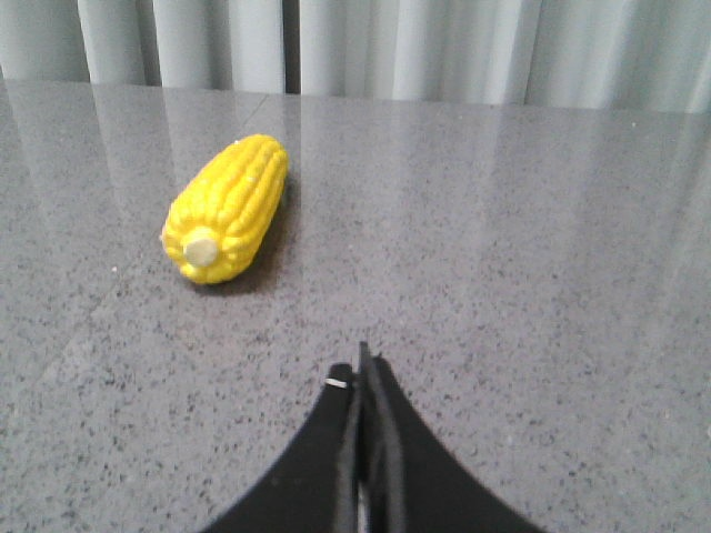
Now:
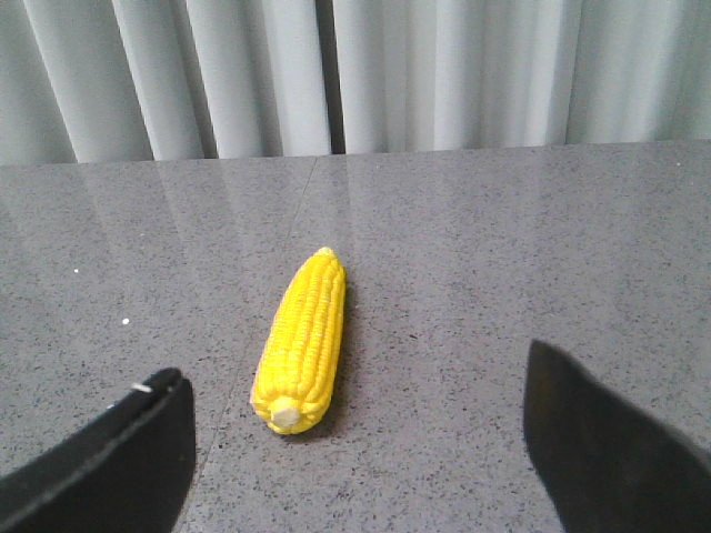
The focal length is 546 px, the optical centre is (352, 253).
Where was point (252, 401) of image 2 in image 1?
[162, 237]
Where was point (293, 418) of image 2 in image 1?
[210, 252]
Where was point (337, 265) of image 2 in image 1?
[279, 146]
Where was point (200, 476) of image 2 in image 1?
[88, 318]
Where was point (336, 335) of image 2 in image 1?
[270, 195]
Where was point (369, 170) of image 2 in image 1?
[323, 106]
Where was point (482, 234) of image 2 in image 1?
[438, 156]
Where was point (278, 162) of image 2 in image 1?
[226, 94]
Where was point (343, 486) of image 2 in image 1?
[263, 333]
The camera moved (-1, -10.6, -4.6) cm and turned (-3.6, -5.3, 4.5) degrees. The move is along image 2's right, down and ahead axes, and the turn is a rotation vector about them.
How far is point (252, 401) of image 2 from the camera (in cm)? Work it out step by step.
Match in image 1: (162, 237)
Lens distortion: small
Corrected for the turn = (162, 237) rotated by (3.6, 5.3, -4.5) degrees = (215, 216)
Shift in y = 216 - 401 = -185 px
Pixels from centre = 216 - 253 = -37 px
Depth = (focal length * move down - pixels from centre * move ahead) / shift = (546 * (-10.6) - (-37) * (-4.6)) / (-185) = (-5787.6 - 170.2) / (-185) = -5957.8 / (-185) = 32.2 cm
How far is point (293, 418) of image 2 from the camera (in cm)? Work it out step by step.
Match in image 1: (210, 252)
Lens distortion: small
Corrected for the turn = (210, 252) rotated by (3.6, 5.3, -4.5) degrees = (262, 227)
Shift in y = 227 - 418 = -191 px
Pixels from centre = 227 - 253 = -26 px
Depth = (focal length * move down - pixels from centre * move ahead) / shift = (546 * (-10.6) - (-26) * (-4.6)) / (-191) = (-5787.6 - 119.6) / (-191) = -5907.2 / (-191) = 30.9 cm
